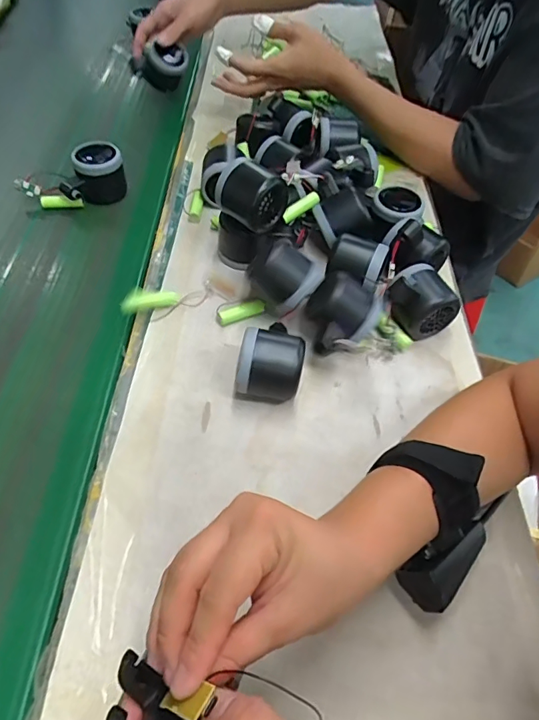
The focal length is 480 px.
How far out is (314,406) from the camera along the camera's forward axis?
17.16 inches

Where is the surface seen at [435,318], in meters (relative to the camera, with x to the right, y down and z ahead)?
(0.162, -0.041, 0.468)

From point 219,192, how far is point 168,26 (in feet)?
1.645

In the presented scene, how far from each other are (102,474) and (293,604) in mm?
226

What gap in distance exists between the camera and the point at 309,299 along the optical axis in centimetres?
47.4

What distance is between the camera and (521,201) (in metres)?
0.639

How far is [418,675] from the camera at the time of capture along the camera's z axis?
1.027ft

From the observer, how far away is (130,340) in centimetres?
48.2

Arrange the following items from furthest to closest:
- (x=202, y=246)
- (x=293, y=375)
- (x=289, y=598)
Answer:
(x=202, y=246), (x=293, y=375), (x=289, y=598)

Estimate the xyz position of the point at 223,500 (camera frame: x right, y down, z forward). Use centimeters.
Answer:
(-3.6, 11.0, 37.8)

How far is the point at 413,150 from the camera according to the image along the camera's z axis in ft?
2.274

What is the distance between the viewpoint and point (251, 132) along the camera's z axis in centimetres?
64.3

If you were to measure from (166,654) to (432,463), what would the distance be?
0.615 ft

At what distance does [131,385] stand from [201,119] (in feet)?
1.653

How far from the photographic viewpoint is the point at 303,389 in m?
0.446

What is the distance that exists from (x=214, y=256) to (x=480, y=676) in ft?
1.495

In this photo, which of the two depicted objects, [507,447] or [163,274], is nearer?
[507,447]

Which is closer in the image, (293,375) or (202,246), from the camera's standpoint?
(293,375)

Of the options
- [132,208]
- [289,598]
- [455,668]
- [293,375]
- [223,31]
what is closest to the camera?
[289,598]

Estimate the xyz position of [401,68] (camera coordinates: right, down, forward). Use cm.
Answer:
(28.0, -61.9, 102.2)

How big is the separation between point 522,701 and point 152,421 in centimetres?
33.0

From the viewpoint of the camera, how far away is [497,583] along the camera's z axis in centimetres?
34.5

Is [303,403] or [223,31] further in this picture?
[223,31]
